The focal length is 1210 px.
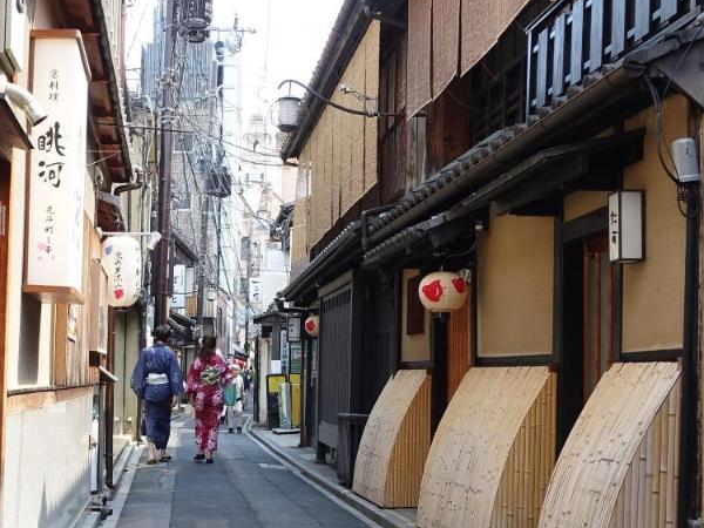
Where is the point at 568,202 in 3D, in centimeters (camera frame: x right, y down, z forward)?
(199, -56, 1134)

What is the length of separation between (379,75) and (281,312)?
15017mm

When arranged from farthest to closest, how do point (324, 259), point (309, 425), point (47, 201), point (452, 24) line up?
1. point (309, 425)
2. point (324, 259)
3. point (452, 24)
4. point (47, 201)

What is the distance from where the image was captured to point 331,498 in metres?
17.9

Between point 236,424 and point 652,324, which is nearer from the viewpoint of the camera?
point 652,324

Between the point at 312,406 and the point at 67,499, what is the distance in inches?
599

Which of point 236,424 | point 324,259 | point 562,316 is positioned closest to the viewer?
point 562,316

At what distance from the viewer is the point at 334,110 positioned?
2268 centimetres

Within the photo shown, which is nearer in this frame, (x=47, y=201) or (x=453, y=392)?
(x=47, y=201)

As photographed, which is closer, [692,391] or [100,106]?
[692,391]

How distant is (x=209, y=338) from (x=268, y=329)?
827 inches

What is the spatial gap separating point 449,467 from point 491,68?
5770 mm

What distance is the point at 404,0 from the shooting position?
58.4ft

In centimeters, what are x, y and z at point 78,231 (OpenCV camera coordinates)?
(-204, -24, 889)

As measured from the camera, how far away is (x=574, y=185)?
33.0ft

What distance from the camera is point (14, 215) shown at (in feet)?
25.9

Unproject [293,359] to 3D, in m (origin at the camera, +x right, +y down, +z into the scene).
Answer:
(-1.78, 2.92, 36.83)

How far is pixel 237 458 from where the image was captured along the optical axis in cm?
2517

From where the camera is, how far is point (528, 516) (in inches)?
443

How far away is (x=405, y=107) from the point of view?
17688mm

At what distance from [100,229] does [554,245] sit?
10.6 metres

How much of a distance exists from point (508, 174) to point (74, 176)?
13.4ft

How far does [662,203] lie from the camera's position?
9.16m
